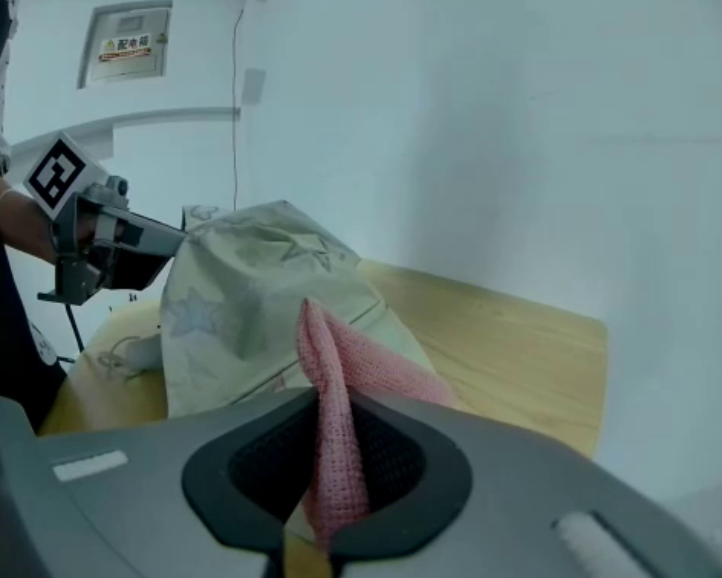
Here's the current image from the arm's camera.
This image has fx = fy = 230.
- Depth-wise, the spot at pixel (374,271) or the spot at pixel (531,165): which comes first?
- the spot at pixel (531,165)
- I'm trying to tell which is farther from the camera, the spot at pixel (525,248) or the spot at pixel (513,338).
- the spot at pixel (525,248)
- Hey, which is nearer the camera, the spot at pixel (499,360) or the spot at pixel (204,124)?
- the spot at pixel (499,360)
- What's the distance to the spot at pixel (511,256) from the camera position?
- 33.5 centimetres
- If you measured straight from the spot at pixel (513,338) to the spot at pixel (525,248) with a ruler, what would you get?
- 15.2 centimetres
